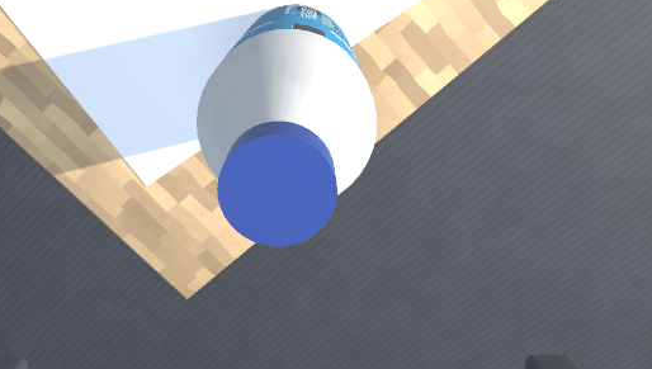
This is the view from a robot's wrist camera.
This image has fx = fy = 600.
Identify whichever of the surface at (443, 140) and the bottle at (286, 157) lies farther from the camera.
surface at (443, 140)
Camera distance of the surface at (274, 169)? In centimetres, please. Roughly is fine.
15
What is the distance between the camera and the surface at (245, 211)? In centimetres, please. Roughly is fine.
15
Ranking the surface at (48, 135) and the surface at (404, 239) by distance from the camera, which comes out farther?
surface at (404, 239)
Say the depth of the surface at (38, 151). In centimetres, please. Roughly is fine.
35
Range to the surface at (215, 197)? In centimetres, please. Roughly is fine.
36
